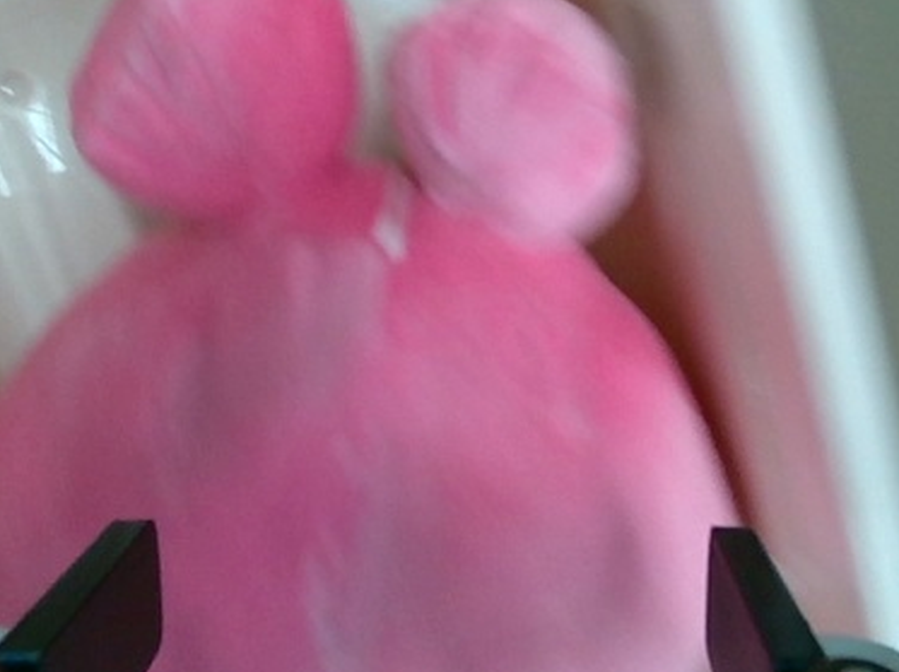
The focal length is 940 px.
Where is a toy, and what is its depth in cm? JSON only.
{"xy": [415, 454], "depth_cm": 18.9}
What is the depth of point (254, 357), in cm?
19.6
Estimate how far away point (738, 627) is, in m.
0.13
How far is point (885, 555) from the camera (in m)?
0.20
